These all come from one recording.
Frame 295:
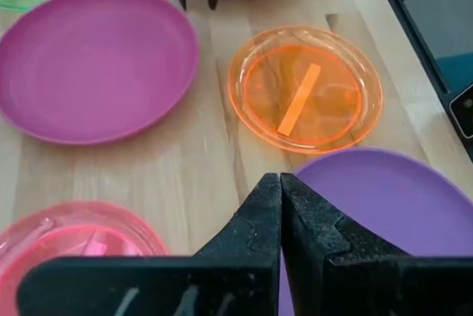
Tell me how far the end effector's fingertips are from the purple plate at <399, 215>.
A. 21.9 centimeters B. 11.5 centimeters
A.

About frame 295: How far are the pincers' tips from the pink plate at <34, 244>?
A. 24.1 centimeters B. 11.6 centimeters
A.

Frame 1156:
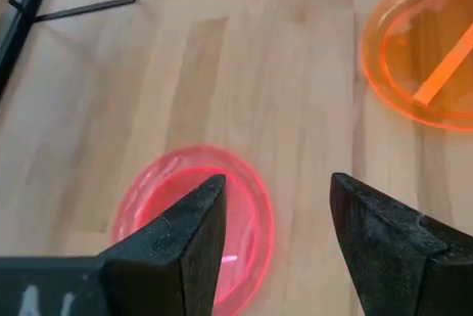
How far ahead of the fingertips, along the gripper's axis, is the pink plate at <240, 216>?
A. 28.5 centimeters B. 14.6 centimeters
B.

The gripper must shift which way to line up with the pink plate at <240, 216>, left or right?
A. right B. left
B.

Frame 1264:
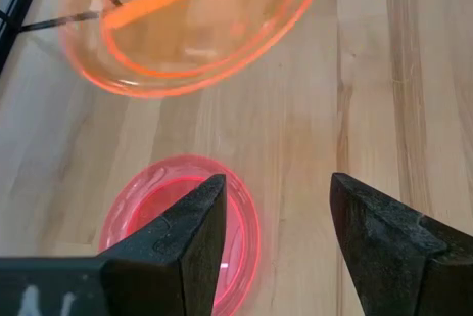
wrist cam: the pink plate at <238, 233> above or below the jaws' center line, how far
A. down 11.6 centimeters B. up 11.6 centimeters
A.

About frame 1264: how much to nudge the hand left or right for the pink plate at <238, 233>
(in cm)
Left 1.9 centimeters.

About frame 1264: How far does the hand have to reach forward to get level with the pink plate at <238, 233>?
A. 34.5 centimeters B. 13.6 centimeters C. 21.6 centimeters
B.

